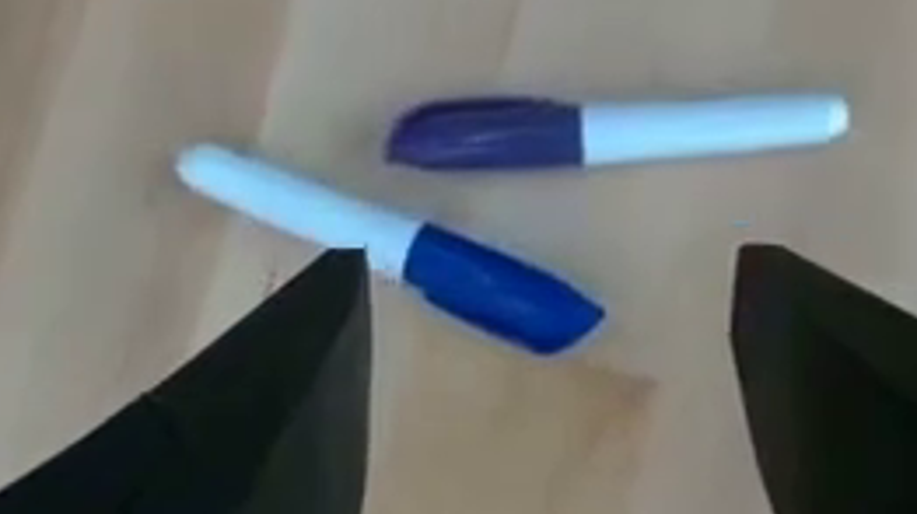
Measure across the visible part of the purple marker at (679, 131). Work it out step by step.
Physical span: about 8.8 cm
Edges: (389, 135), (844, 130)
Span in pixels = sqrt((844 - 389)^2 + (135 - 130)^2) = 455 px
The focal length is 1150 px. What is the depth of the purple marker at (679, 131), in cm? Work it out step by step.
Depth = focal length * physical span / span in pixels = 1150 * 8.8 / 455 = 22.2 cm
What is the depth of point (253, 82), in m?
0.23
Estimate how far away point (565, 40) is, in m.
0.23
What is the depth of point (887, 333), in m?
0.09
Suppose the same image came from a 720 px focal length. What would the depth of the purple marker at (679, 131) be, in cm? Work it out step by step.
Depth = focal length * physical span / span in pixels = 720 * 8.8 / 455 = 13.9 cm
